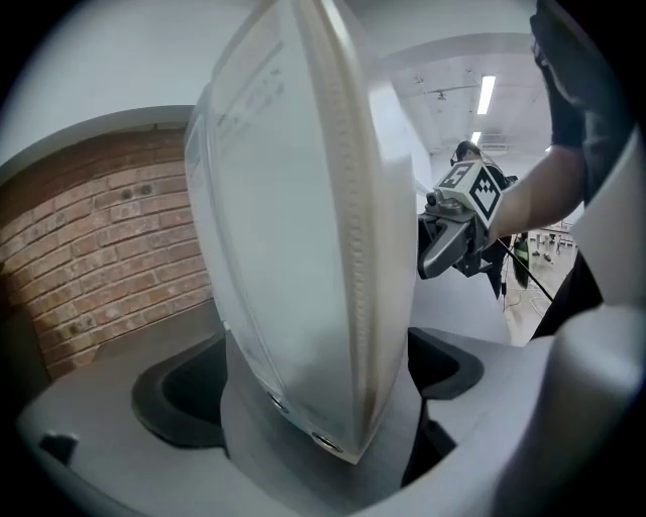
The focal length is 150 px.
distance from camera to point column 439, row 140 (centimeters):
325.1
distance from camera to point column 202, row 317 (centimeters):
39.7
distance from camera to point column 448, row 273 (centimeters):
48.8
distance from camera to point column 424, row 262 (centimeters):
13.8
